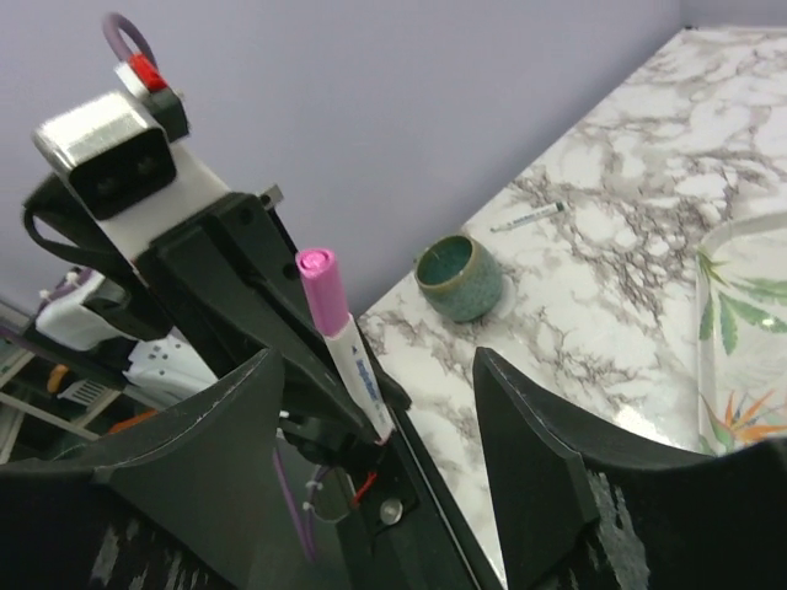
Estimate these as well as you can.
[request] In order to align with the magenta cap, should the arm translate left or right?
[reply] Left, I think.
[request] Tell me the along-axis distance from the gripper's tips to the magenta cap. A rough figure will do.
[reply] About 22 mm along the axis.
